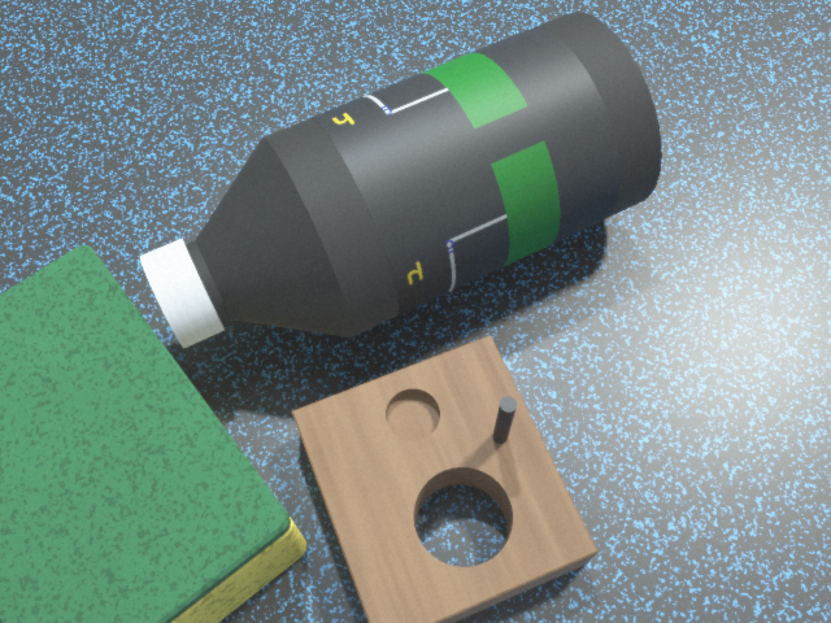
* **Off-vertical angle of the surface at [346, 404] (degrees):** 90 degrees
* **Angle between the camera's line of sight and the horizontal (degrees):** 64 degrees
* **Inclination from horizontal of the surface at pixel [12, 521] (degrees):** 0 degrees
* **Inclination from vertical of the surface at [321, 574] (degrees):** 90 degrees
